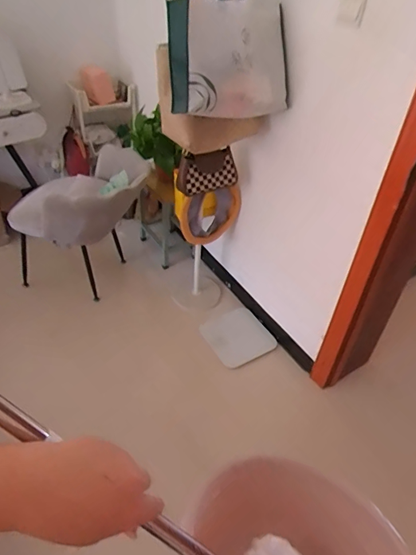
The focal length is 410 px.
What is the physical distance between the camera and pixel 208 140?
1497mm

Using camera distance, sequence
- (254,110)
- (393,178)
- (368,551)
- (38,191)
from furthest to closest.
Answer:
(38,191)
(254,110)
(393,178)
(368,551)

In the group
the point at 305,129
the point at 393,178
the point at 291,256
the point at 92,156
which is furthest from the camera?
the point at 92,156

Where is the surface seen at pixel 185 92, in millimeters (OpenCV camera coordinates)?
(-70, -574, 1268)

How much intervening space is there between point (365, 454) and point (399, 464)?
271mm

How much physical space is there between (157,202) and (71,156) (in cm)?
83.1

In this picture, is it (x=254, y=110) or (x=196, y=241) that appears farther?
(x=196, y=241)

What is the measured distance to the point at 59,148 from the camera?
2.528 meters

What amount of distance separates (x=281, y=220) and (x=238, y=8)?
0.928 meters

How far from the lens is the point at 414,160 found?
1.060 m

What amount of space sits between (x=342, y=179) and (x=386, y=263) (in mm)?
599

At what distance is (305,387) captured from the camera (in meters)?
2.042

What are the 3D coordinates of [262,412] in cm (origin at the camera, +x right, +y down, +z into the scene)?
(26.7, 65.6, 203.3)

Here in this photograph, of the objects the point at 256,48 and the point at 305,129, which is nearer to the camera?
the point at 256,48

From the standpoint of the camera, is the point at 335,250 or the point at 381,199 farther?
the point at 335,250

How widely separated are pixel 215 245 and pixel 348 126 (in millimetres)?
772

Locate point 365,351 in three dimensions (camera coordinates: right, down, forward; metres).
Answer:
(0.583, 0.272, 1.543)

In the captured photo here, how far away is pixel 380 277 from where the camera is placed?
131.5 centimetres

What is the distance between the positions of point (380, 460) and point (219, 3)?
2.252 m

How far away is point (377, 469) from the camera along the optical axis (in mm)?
2197

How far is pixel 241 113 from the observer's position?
4.248ft

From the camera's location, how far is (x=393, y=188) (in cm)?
113.1

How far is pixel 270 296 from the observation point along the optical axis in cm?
215.3
